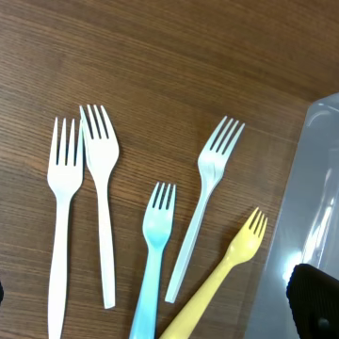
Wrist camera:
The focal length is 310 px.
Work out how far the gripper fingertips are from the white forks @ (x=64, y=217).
160 millimetres
